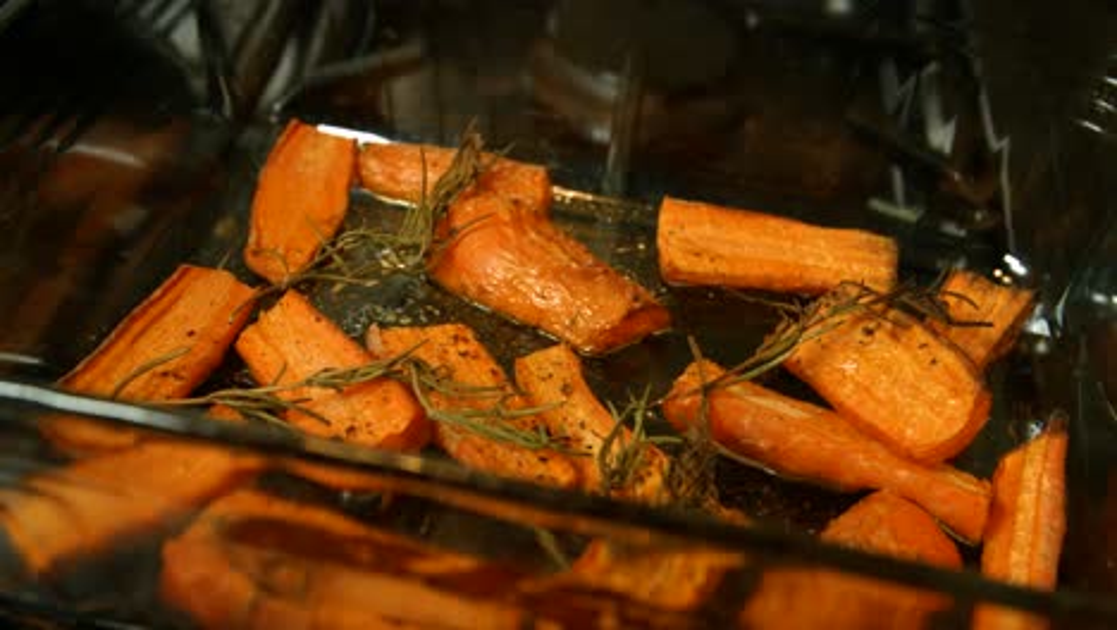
- Compute the real length of the glazed carrot at 822,447. Use a full sentence.
- At full length, the glazed carrot at 822,447 measures close to 7.0 centimetres.
- What depth does the camera see the glazed carrot at 822,447 at? Use a full sentence.
- Measured from the camera, the glazed carrot at 822,447 is 35.8 centimetres away.
